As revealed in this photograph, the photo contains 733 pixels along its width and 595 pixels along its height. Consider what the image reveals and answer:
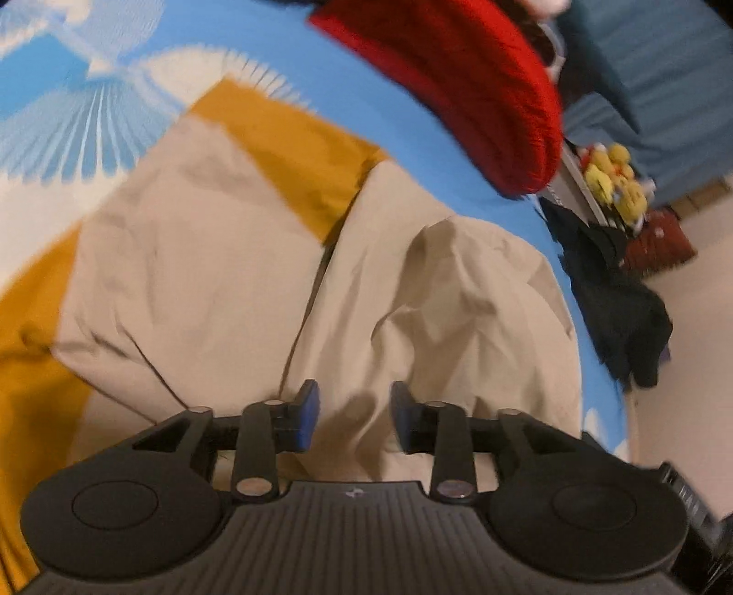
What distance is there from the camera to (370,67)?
1.599 feet

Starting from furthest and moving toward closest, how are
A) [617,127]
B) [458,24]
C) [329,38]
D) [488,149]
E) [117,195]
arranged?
[617,127] > [488,149] > [329,38] > [458,24] > [117,195]

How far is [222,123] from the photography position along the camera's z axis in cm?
20.5

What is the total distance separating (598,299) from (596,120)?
4.075ft

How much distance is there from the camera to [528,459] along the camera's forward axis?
0.065 metres

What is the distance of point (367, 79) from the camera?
456 millimetres

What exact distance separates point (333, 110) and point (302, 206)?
21.8 cm

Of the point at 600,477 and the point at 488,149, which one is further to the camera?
the point at 488,149

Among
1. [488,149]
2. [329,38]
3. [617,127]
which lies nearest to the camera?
[329,38]

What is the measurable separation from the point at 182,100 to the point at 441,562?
1.090 feet

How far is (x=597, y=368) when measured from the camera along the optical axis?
70.8cm

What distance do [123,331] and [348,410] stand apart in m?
0.118

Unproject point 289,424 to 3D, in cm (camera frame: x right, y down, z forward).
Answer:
(-2.1, 3.6, 9.7)

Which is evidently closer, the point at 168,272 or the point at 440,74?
the point at 168,272

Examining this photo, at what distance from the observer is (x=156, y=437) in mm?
75

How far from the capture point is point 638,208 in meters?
1.002

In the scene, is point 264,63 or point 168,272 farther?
point 264,63

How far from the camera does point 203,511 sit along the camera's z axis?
4.9cm

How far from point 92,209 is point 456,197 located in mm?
448

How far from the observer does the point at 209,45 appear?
0.270 metres

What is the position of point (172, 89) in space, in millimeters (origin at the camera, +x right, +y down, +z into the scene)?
(-166, -191, 223)

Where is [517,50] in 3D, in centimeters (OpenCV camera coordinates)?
(24.7, -39.9, 37.9)

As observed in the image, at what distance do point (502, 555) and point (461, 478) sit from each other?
2.3 cm
